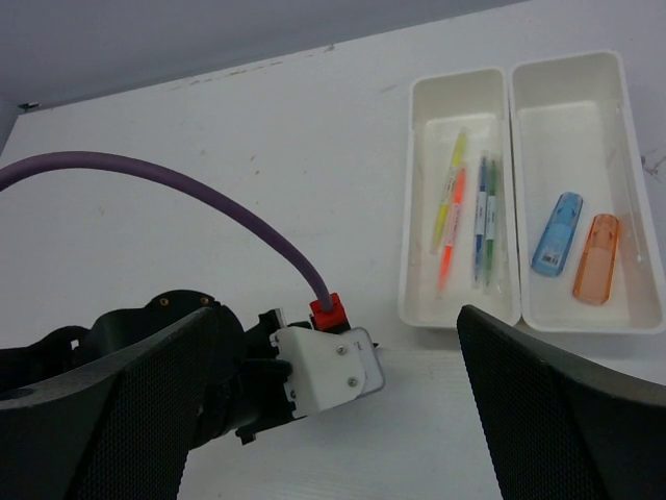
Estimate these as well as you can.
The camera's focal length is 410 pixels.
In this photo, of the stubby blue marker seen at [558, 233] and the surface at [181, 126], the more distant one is the surface at [181, 126].
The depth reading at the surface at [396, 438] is 14.6 in.
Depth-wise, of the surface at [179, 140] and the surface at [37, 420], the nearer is the surface at [37, 420].
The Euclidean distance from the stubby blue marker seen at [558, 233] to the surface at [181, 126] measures 21.4 in.
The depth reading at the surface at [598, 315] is 13.8 in.
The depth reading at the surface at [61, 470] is 2.7 in.
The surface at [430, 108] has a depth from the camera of 18.3 in.
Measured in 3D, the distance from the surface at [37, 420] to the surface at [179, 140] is 24.5 in.
